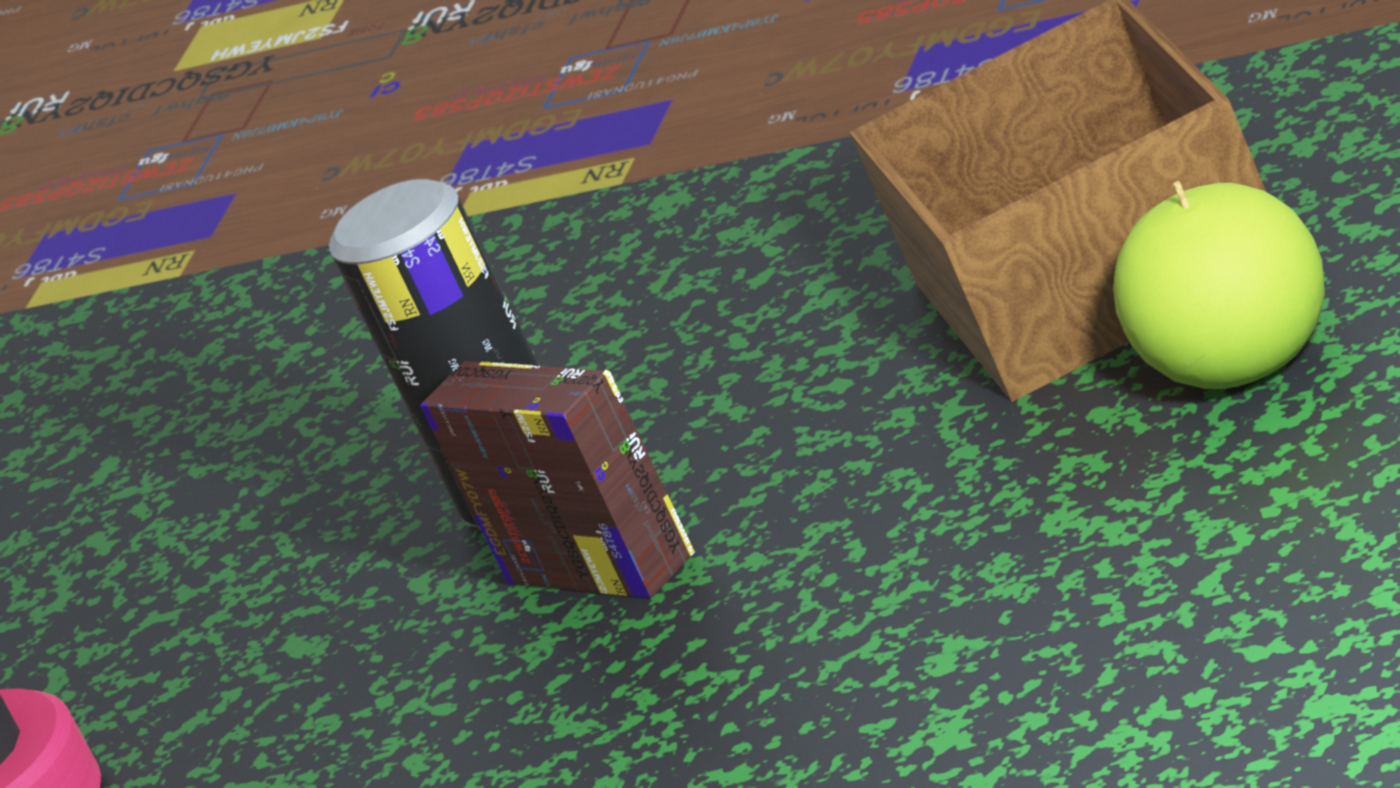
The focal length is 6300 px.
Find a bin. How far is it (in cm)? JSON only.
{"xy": [1025, 140], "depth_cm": 245.5}
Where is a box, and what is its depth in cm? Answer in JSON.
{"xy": [558, 478], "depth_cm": 233.2}
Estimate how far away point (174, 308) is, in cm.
271.3
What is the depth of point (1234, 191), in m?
2.29
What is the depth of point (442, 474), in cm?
243.0
